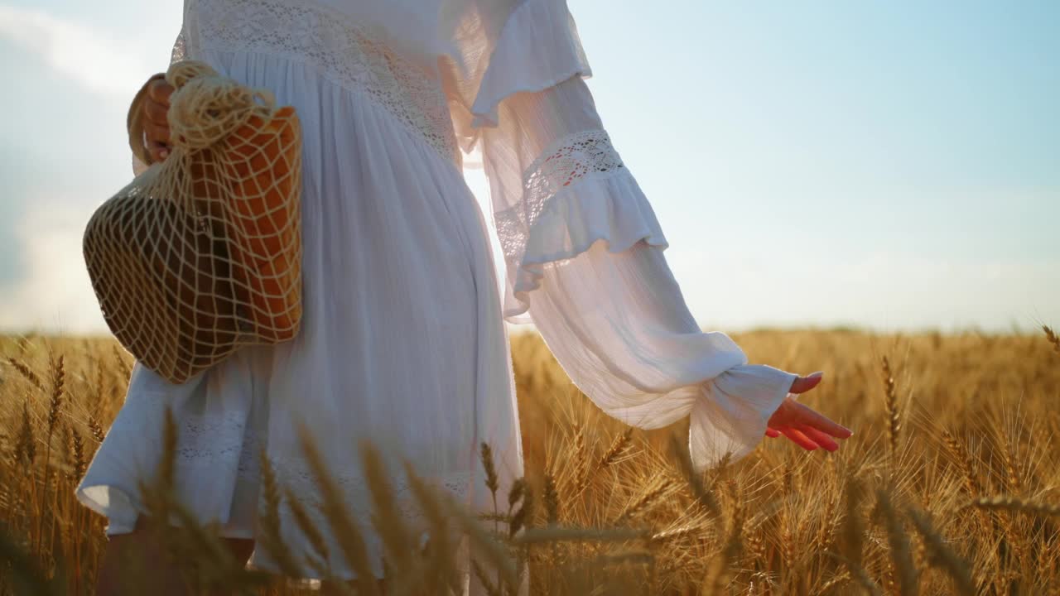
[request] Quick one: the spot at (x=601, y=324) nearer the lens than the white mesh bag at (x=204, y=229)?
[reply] Nope
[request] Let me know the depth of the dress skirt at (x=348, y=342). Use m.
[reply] About 1.265 m
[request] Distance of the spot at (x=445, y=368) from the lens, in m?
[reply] About 1.302 m
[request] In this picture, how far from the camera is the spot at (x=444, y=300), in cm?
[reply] About 132.5 cm
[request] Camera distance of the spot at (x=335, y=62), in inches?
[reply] About 53.7 in
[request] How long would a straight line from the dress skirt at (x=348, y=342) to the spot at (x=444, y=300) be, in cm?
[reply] About 14.3 cm
